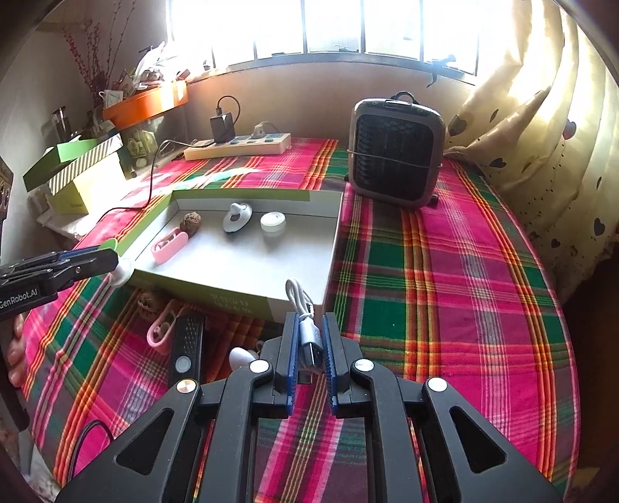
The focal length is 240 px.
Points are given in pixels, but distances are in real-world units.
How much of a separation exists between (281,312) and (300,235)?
0.359ft

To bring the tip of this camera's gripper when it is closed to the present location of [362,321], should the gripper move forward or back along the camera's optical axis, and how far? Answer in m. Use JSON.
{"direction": "forward", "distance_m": 0.052}

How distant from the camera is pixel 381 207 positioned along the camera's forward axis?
289 millimetres

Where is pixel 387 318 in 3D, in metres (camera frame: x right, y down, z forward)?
(0.065, 0.048, 0.182)

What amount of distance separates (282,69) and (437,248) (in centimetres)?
55.2

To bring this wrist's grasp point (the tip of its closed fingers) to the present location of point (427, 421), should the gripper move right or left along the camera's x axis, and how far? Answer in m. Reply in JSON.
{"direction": "right", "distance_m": 0.037}

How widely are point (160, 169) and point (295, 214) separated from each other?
451 millimetres

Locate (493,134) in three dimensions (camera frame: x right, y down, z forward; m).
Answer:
(0.369, -0.249, 0.316)

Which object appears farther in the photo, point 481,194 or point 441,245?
point 481,194

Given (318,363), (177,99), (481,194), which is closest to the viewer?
(318,363)

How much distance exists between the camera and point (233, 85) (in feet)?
1.650

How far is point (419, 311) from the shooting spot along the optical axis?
0.184m

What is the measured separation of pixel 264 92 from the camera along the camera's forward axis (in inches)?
19.91

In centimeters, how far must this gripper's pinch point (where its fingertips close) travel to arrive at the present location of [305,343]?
2.5

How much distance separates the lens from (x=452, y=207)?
0.969 feet

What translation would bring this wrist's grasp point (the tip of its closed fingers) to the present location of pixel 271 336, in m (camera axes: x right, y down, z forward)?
(-0.029, 0.022, 0.048)

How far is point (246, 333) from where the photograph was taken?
0.179 meters

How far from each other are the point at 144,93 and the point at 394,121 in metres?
0.584

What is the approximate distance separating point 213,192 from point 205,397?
0.270m

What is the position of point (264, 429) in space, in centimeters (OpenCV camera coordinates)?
(-2.9, 11.1, 12.6)

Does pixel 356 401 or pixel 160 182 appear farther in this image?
pixel 160 182

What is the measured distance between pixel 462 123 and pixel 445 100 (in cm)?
8.1

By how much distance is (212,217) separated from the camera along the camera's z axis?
29.1 centimetres

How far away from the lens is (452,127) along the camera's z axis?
38.4cm

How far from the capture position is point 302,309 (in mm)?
131

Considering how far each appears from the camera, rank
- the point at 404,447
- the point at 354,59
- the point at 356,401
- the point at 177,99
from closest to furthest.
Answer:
the point at 404,447 → the point at 356,401 → the point at 354,59 → the point at 177,99

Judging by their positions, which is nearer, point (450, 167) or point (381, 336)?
point (381, 336)
